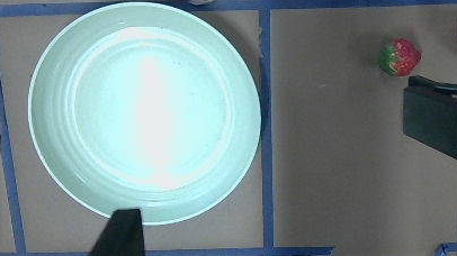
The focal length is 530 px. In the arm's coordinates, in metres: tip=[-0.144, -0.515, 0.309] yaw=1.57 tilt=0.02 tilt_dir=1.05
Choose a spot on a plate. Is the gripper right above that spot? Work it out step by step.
Plate: pixel (144, 107)
Where the gripper would land: (277, 63)
Offset right in the picture ≈ -0.117 m
Offset up in the picture ≈ -0.036 m
Picture right, in the arm's axes = (cos(yaw), sin(yaw)) = (cos(1.57), sin(1.57)) = (0.001, 1.000)
Picture up, in the arm's axes = (-sin(yaw), cos(yaw)) = (-1.000, 0.001)
Move = offset right * picture right + offset up * picture up = -0.117 * (0.001, 1.000) + (-0.036) * (-1.000, 0.001) = (0.036, -0.117) m
New position = tip + move = (-0.144, -0.515) + (0.036, -0.117) = (-0.108, -0.632) m
Distance to move = sqrt(0.036^2 + (-0.117)^2) = 0.122 m
Lined up (within 0.02 m)? 0.122 >= 0.02, so no
